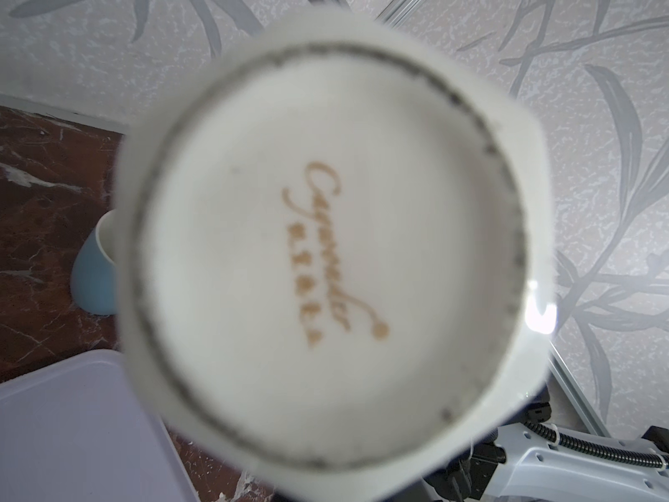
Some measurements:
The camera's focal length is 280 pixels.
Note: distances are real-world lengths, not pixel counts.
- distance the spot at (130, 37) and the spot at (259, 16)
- Just about 200 millimeters.
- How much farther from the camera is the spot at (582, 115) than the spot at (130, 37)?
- The spot at (582, 115) is 79 millimeters farther back.
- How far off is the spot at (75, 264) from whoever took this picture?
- Looks like 306 millimeters.
